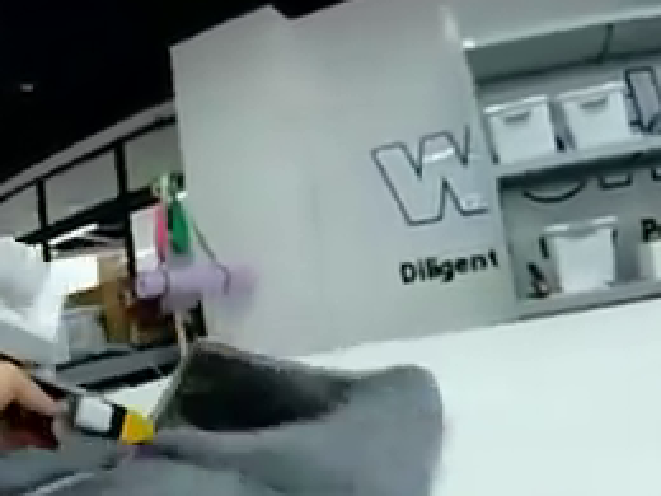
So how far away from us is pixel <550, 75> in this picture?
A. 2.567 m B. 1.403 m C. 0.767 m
A.
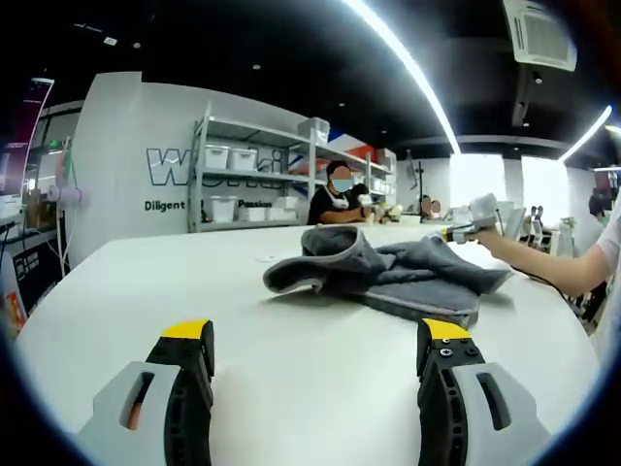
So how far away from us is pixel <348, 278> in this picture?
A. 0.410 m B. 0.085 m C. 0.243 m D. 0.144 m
C.
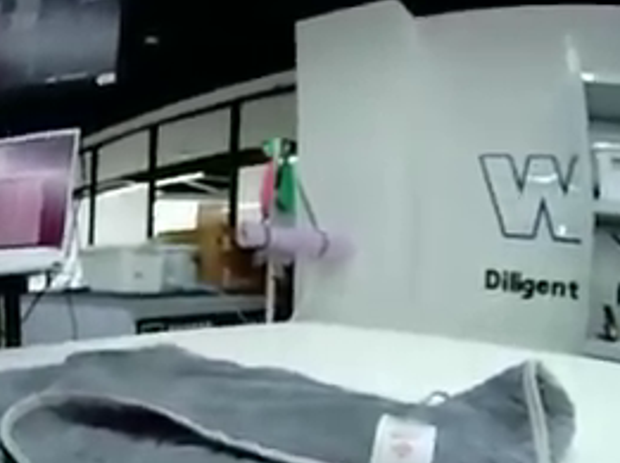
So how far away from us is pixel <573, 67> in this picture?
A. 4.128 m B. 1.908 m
B.
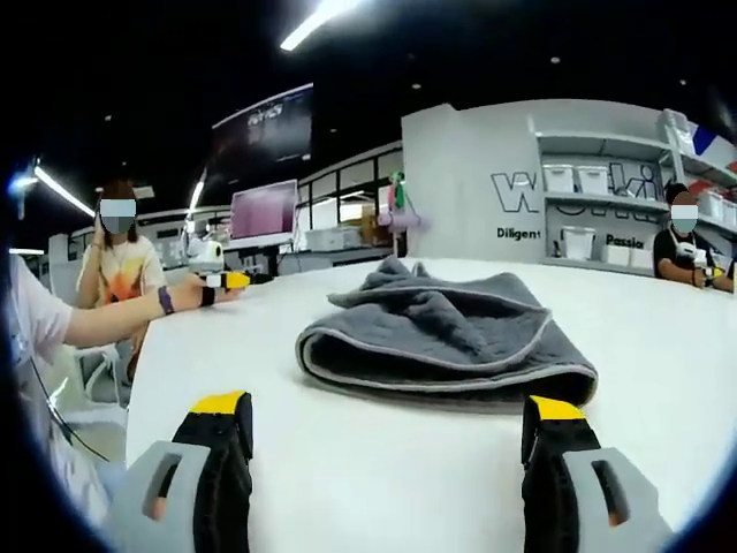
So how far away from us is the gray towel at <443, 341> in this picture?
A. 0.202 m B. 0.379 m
A.
